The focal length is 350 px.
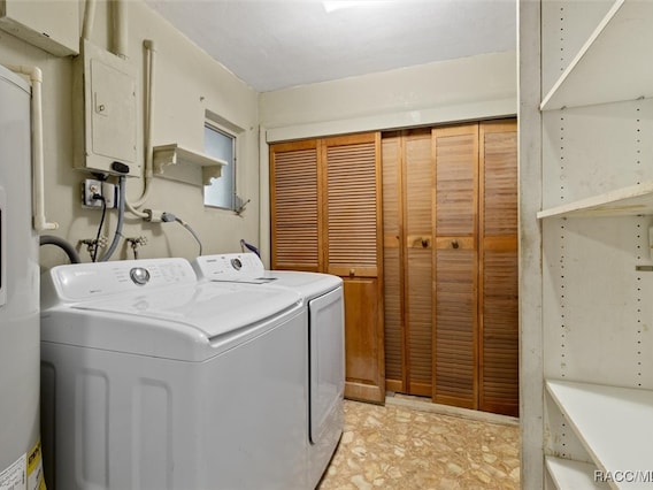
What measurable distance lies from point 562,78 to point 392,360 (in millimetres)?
2094

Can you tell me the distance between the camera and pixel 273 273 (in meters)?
2.20

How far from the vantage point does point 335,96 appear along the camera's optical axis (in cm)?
263

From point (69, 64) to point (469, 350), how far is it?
2689mm

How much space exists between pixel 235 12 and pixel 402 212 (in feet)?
5.28

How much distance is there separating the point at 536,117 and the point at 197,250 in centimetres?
181

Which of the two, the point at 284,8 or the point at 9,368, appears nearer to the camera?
the point at 9,368

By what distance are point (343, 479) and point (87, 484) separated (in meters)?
1.20

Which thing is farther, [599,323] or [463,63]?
[463,63]

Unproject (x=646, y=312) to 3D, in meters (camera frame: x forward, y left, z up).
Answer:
(1.10, -0.97, -0.21)

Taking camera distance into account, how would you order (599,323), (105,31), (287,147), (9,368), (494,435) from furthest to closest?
(287,147) > (494,435) > (105,31) > (599,323) > (9,368)

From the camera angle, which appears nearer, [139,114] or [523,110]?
[523,110]

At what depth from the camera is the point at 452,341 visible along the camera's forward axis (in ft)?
8.00

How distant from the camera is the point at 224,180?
2.55m

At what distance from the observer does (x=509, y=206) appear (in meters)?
2.31

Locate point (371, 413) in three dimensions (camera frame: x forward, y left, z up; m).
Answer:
(2.39, -0.31, -1.15)

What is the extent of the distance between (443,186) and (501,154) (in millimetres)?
406

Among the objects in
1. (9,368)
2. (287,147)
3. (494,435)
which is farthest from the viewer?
(287,147)

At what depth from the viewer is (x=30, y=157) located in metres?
0.87

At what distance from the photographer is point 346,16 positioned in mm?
1865

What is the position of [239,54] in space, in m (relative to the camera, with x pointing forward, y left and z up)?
(2.22, 0.56, 1.23)

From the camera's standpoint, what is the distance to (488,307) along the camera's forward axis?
2.36 meters

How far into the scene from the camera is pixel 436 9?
185 centimetres
